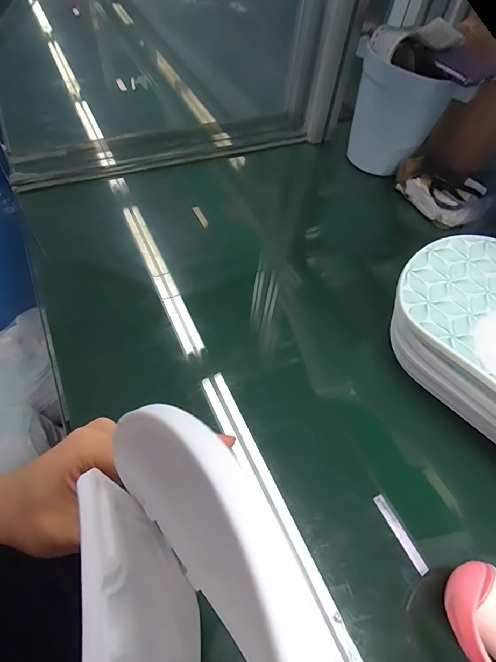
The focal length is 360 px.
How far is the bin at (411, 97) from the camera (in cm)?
51.6
